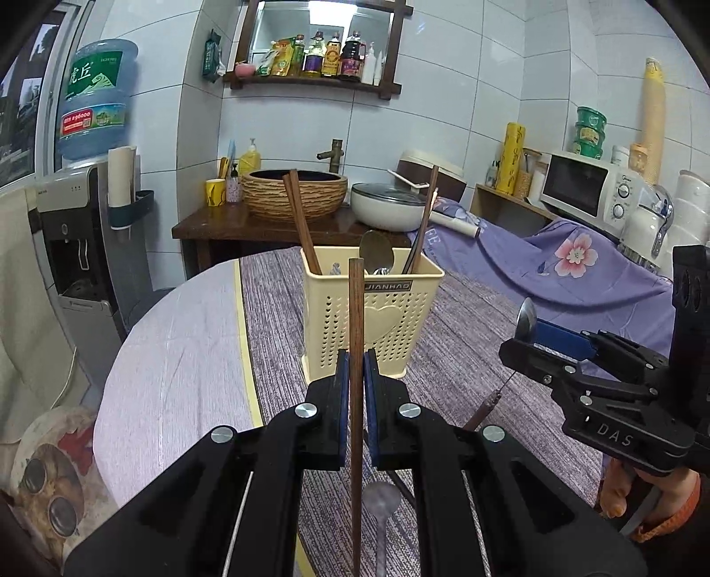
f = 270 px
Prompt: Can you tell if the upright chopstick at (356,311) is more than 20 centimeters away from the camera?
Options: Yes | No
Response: No

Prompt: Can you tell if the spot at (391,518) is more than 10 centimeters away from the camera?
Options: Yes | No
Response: Yes

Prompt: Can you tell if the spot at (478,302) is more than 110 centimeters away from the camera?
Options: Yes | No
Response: No

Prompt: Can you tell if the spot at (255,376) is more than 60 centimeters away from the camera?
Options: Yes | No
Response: No

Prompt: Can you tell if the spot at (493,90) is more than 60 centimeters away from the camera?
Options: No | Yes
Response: Yes

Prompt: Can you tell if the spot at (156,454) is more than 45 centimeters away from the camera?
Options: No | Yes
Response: No

